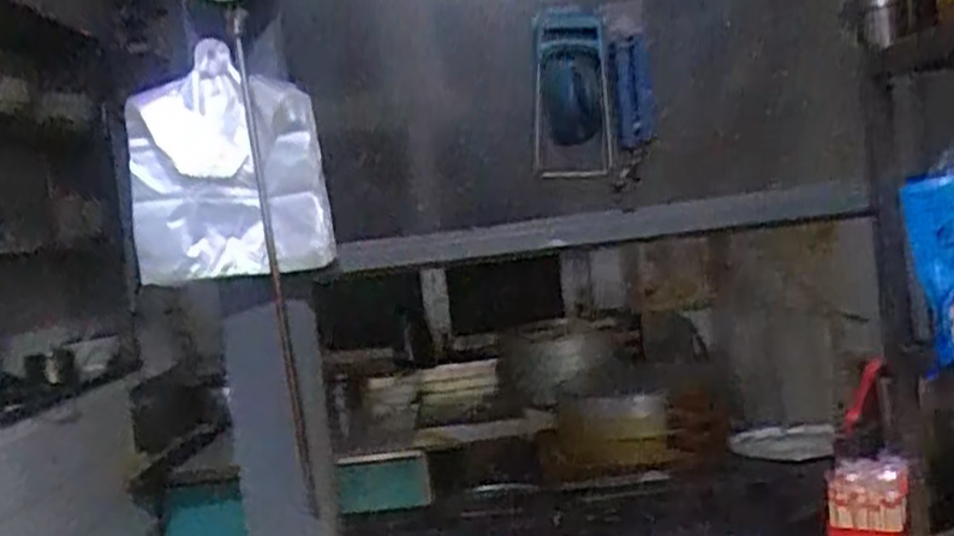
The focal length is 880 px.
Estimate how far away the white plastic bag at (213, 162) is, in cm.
108.0
